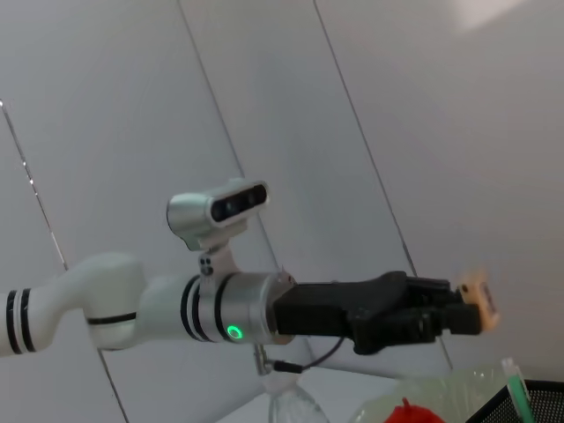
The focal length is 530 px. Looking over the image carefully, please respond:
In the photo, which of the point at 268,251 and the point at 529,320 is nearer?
the point at 529,320

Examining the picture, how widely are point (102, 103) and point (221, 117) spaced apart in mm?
226

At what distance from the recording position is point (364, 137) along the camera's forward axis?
0.722 meters

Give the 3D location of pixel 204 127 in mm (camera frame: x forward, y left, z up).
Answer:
(1049, 164, 168)

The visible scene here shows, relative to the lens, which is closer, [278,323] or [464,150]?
[278,323]

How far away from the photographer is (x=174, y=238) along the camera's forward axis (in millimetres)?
985

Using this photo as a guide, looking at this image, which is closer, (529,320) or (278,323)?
(278,323)

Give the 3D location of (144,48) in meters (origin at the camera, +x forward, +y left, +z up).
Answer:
(1.014, 0.272, 0.311)

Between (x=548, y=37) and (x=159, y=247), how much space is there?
71.0 cm

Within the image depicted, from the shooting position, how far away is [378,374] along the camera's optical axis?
34.95 inches

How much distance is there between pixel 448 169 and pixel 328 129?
0.732ft

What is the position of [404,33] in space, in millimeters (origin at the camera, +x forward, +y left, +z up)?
(610, -132, 203)

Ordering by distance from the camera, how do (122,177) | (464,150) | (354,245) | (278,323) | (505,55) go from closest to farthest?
(278,323)
(505,55)
(464,150)
(354,245)
(122,177)

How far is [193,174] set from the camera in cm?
102.1

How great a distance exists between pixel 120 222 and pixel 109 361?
0.774ft

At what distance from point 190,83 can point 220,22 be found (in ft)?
0.485

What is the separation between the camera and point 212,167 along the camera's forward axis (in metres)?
1.043

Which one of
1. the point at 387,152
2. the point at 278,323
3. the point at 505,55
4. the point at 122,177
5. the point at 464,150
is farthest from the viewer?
the point at 122,177

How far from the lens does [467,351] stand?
69.2 cm

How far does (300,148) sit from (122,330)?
1.604 feet

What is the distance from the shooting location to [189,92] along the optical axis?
1.045m

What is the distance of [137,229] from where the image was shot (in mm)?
954

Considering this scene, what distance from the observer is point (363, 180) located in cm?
75.2
